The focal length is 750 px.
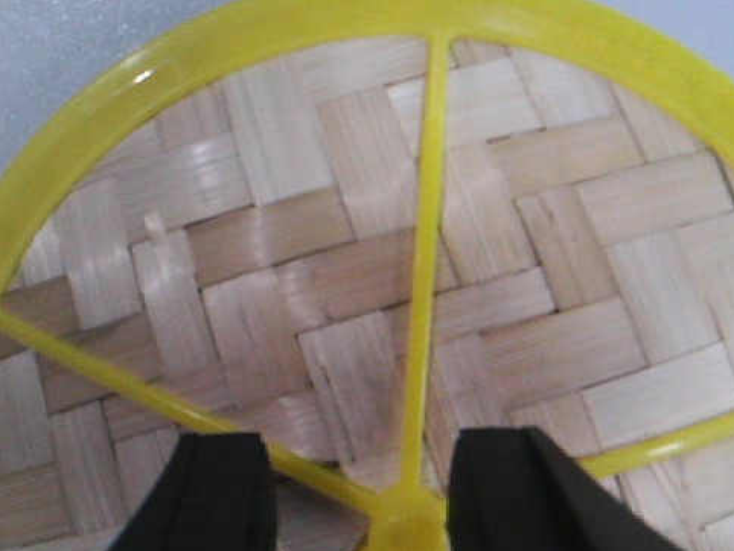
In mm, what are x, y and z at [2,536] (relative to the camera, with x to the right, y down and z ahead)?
(-79, 57, 161)

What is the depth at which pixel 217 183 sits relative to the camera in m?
0.155

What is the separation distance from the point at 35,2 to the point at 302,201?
3.45 inches

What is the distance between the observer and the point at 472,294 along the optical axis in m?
0.149

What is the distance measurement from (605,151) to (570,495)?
8.8 centimetres

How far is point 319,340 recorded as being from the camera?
0.148 meters

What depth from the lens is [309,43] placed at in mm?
160

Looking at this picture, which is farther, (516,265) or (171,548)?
(516,265)

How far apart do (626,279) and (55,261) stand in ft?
0.390

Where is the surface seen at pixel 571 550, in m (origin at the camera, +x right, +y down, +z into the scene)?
(0.023, 0.031, 0.085)

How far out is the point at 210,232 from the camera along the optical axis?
0.154 metres

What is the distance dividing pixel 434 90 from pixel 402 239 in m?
0.033

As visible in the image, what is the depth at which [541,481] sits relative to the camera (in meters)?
0.098

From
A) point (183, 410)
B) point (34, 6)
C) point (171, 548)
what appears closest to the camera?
point (171, 548)

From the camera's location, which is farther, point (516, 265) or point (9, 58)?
point (9, 58)

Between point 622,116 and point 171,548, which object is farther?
point 622,116

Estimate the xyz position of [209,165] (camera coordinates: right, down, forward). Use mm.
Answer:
(-33, -23, 156)

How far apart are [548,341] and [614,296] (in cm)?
1.7

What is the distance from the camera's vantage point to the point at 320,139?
0.510 feet

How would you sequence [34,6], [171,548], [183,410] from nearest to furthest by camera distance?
[171,548] < [183,410] < [34,6]

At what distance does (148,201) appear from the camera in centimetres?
15.7

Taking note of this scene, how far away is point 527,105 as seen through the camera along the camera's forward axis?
0.157 m

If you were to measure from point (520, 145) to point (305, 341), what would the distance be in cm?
6.0
